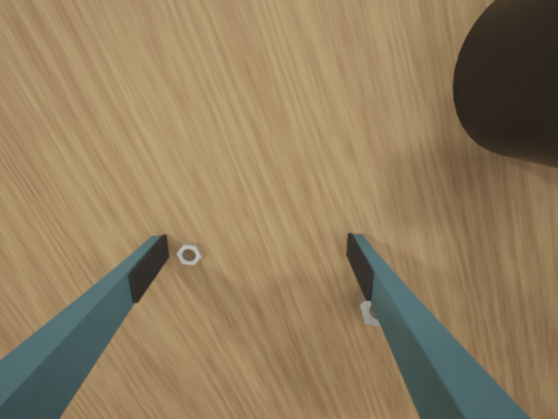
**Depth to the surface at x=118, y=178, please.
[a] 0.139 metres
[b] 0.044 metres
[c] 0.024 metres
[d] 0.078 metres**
[a]

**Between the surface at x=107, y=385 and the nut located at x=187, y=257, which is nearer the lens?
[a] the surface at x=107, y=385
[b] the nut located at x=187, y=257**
[b]

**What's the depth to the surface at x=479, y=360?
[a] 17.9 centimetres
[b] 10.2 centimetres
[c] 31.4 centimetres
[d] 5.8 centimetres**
[a]

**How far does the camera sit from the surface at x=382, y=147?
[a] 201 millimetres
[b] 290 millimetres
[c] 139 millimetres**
[c]

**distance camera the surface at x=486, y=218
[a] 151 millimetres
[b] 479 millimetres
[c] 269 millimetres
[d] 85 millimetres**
[a]

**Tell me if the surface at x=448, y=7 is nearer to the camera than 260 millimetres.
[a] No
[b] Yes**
[b]

